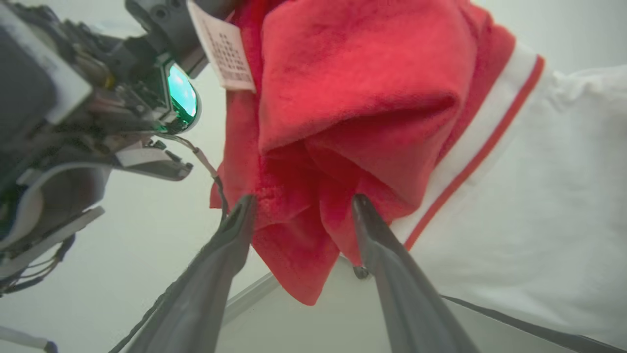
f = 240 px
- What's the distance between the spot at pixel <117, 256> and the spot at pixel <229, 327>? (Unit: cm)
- about 41.5 centimetres
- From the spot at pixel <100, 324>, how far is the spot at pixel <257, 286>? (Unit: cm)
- about 43.6 centimetres
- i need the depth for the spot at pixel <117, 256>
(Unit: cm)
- about 56.8 centimetres
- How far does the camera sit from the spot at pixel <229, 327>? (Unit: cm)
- about 78.9 centimetres
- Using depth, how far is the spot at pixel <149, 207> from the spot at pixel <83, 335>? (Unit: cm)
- about 30.9 centimetres
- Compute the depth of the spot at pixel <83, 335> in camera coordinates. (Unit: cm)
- about 49.6 centimetres
